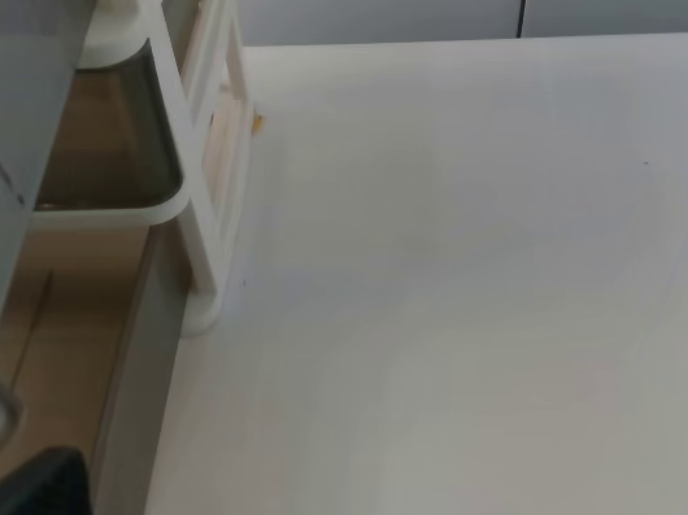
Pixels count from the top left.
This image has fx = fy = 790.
- What's the as-the-crow-flies distance from the surface at column 442, row 472 to the surface at column 156, row 188? (in centimeters) Digits only.
= 20.1
- Looking at this photo, would you say the surface at column 156, row 188 is nearer to the camera than the surface at column 12, row 193? Yes or no?
= No.
- From where this photo was taken, how far away is the surface at column 461, row 344? (in centimeters) Digits only.
= 45.0
- Next: the surface at column 358, row 200 or the surface at column 442, row 472, which is closer to the camera?
= surface at column 442, row 472
